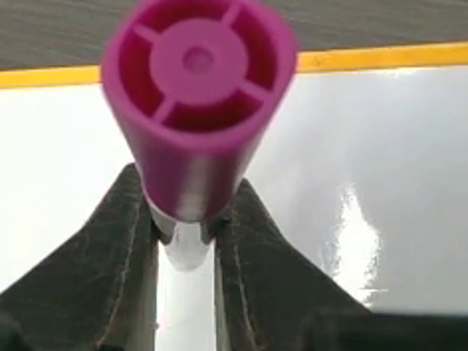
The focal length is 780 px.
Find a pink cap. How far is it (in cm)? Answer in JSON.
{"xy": [201, 58], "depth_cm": 7.0}
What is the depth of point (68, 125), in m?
0.246
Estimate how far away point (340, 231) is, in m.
0.211
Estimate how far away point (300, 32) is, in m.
0.430
